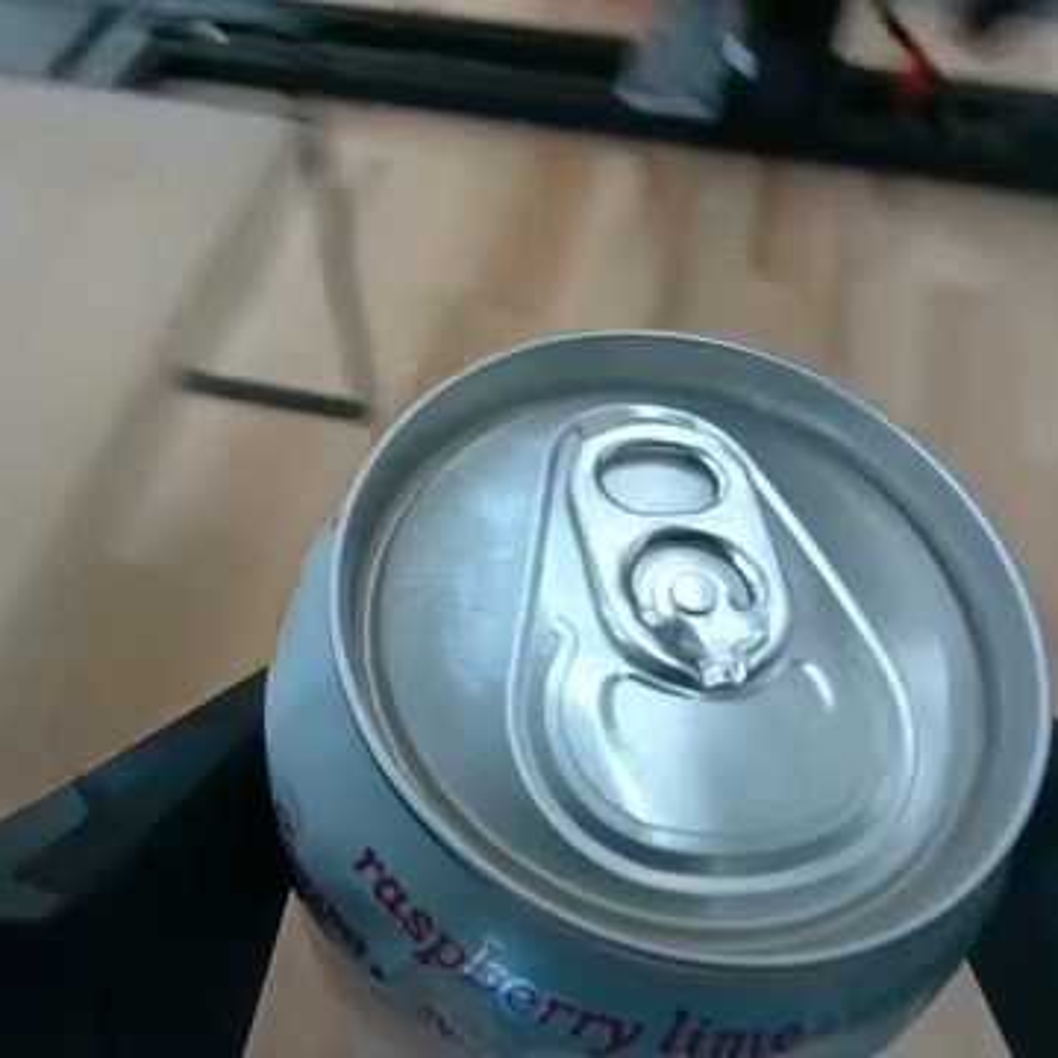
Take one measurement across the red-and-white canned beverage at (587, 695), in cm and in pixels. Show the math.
Real size: about 6.7 cm
Opposite edges: (268, 695), (1047, 695)
Size in the image = 1047 - 268 = 779 px
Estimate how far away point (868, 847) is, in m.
0.072
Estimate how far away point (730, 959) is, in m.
0.065
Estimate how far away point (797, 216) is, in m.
0.512
